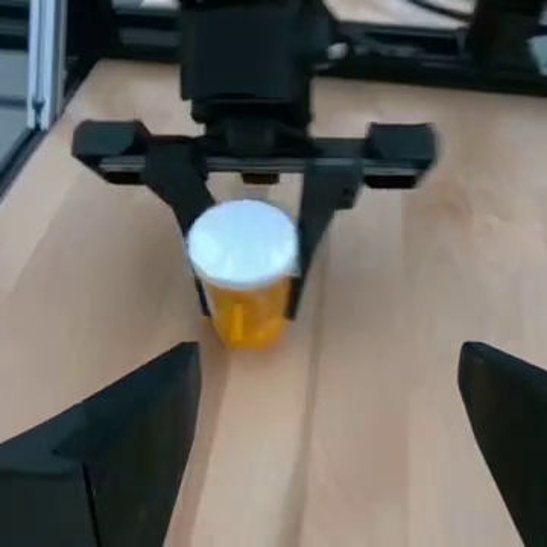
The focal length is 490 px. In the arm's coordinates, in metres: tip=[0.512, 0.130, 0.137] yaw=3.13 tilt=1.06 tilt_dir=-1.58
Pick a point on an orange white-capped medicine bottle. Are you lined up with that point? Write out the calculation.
Orange white-capped medicine bottle: at (240, 240)
Spot straight below the gripper: (309, 524)
Gap right in the image ≈ -0.027 m
Gap up in the image ≈ 0.085 m
Image right, in the arm's axes = (cos(yaw), sin(yaw)) = (cos(3.13), sin(3.13)) = (-1.000, 0.012)
Image up, in the arm's axes = (-sin(yaw), cos(yaw)) = (-0.012, -1.000)
Move = gap right × image right + gap up × image up = -0.027 × (-1.000, 0.012) + 0.085 × (-0.012, -1.000) = (0.026, -0.085) m
New position = tip + move = (0.512, 0.130) + (0.026, -0.085) = (0.538, 0.045) m
Length of the move = √(0.026² + (-0.085)²) = 0.089 m
Lined up (within 0.02 m)? 0.089 ≥ 0.02, so no
